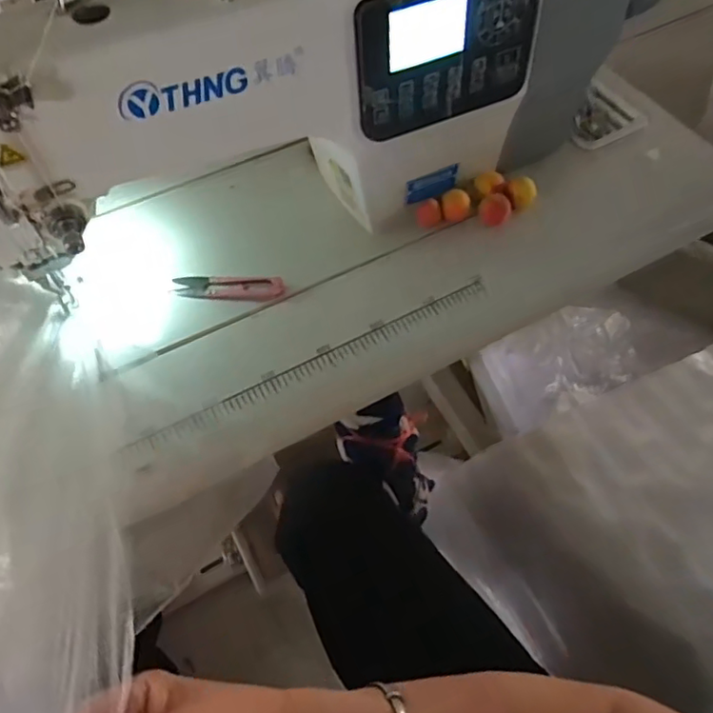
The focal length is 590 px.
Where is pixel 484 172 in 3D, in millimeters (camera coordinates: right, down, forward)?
(120, -174, 559)

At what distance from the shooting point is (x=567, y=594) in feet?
2.358

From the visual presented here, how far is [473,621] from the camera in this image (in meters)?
0.568

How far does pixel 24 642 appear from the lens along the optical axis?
30.9 cm

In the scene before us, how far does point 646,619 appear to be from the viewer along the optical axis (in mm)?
655

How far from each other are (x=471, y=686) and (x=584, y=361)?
712 millimetres

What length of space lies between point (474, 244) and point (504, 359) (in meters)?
0.614

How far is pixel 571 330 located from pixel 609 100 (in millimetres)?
428

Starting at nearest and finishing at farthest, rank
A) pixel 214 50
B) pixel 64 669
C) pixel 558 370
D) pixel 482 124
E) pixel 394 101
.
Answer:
pixel 64 669, pixel 214 50, pixel 394 101, pixel 482 124, pixel 558 370

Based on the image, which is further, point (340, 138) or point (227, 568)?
point (227, 568)

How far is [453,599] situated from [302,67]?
487 mm

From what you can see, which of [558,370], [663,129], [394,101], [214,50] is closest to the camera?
[214,50]

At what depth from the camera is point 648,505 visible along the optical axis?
27.90 inches

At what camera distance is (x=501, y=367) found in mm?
1159

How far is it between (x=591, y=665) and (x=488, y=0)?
0.689 meters

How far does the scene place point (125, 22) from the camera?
350 millimetres

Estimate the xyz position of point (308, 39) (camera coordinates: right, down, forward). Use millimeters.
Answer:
(-31, -205, 381)

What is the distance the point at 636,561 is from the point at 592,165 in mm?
437

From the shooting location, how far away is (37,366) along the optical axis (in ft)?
1.485

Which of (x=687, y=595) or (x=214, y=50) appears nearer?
(x=214, y=50)

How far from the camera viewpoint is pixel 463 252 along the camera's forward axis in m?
0.565

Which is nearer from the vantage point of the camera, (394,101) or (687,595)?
(394,101)

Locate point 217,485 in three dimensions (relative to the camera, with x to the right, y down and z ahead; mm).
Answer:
(-110, 102, 471)
